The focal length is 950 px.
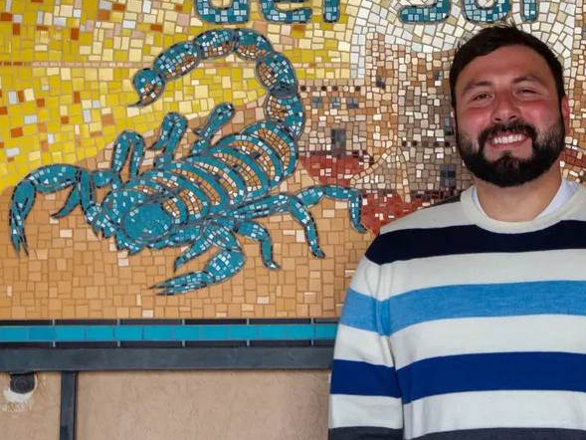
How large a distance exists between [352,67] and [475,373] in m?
0.84

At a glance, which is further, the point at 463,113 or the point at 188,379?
the point at 188,379

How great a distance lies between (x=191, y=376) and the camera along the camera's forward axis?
92.5 inches

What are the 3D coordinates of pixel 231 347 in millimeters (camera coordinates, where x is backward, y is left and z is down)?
(-2296, 141, 299)

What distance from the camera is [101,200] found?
233 cm

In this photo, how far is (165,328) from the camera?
232cm

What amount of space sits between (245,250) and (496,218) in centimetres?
70

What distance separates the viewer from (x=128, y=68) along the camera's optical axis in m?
2.31

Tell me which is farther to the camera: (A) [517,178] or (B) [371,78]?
(B) [371,78]

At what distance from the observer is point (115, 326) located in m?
2.33

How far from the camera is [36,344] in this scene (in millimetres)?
2365

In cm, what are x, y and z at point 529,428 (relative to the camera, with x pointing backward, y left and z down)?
(-169, -42, 37)

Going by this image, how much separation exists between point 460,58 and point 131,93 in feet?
2.70

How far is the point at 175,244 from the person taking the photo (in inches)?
91.3

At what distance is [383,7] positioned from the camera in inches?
87.5

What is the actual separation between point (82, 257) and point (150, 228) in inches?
6.9

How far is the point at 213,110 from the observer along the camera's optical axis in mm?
2285

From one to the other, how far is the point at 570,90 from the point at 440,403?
2.80ft

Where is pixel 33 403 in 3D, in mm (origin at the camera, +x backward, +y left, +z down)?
(-2405, 612, 435)

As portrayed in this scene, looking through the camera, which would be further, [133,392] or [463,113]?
[133,392]

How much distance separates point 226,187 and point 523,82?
79cm
